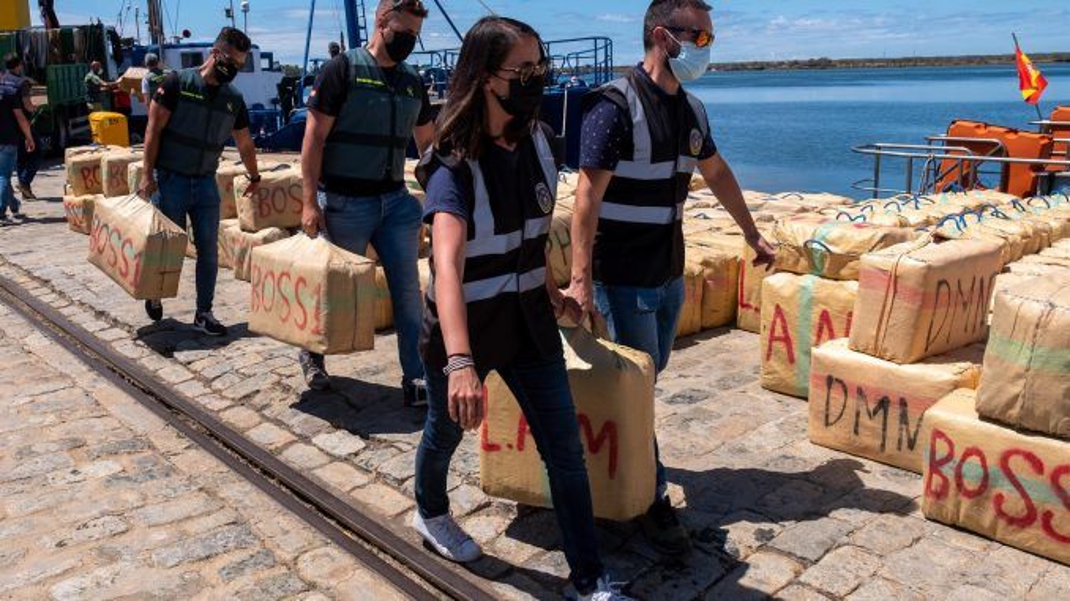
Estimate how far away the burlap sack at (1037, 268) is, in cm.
573.8
